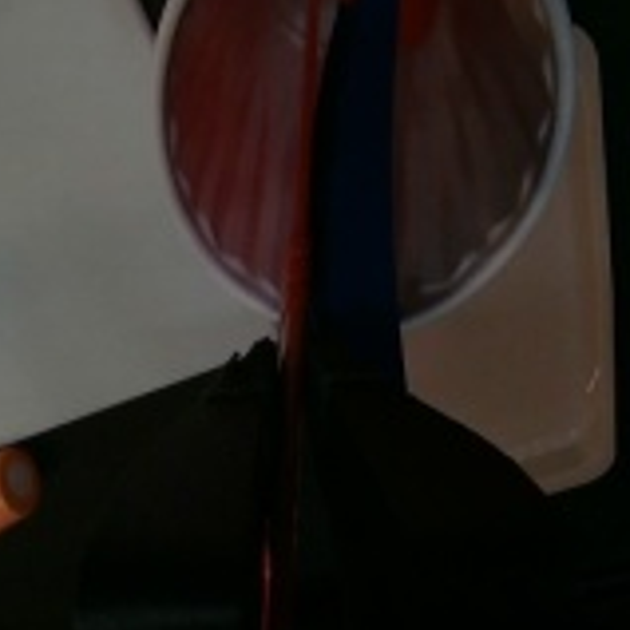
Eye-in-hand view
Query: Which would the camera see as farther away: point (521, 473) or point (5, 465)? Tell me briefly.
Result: point (5, 465)
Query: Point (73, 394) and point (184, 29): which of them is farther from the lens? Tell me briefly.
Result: Point (73, 394), it's more distant.
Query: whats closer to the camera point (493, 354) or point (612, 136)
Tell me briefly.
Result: Point (612, 136) is closer.
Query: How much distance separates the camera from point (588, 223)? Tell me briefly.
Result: Estimated at 301 millimetres.
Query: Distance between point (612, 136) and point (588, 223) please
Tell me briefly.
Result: Best guess: 33 millimetres.
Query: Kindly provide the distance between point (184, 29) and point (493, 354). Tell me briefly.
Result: Around 239 millimetres, point to point.
